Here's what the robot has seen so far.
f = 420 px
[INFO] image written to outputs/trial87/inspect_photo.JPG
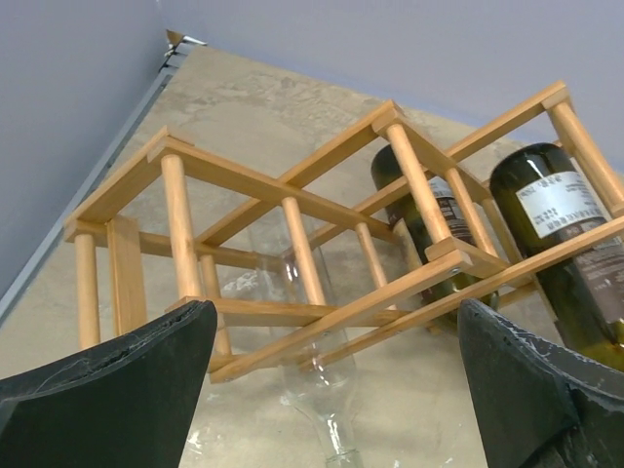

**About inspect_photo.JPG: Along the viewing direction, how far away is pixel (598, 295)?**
29.3 centimeters

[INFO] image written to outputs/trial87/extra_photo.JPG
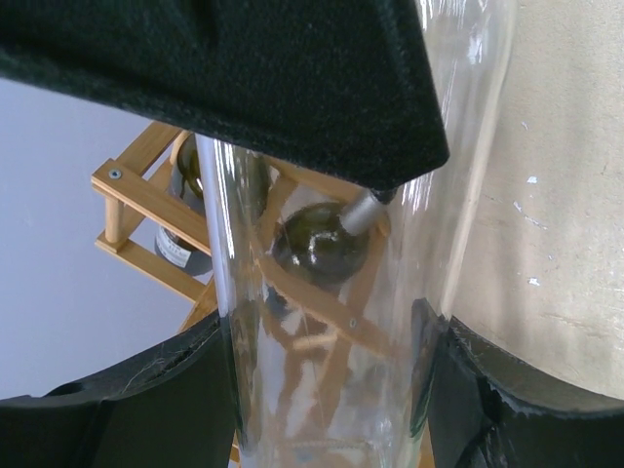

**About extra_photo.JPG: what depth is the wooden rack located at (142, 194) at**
31.0 centimeters

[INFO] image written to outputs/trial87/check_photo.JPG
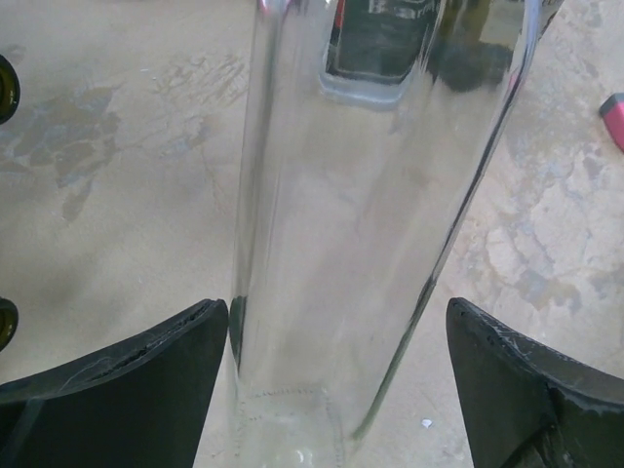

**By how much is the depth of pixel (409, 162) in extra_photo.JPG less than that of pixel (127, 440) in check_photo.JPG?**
2.4 centimeters

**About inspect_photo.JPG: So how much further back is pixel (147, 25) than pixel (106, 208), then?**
30.4 centimeters

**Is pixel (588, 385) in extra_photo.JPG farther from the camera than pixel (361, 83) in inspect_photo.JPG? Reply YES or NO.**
NO

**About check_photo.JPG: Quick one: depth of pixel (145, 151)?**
32.5 centimeters

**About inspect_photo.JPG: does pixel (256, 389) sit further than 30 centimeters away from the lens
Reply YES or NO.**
YES

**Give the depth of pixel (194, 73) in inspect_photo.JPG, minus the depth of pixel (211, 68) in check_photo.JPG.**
26.6 centimeters

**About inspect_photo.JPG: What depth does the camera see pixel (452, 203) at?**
41.1 centimeters

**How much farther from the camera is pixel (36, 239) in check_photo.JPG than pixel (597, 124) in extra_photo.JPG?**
6.8 centimeters

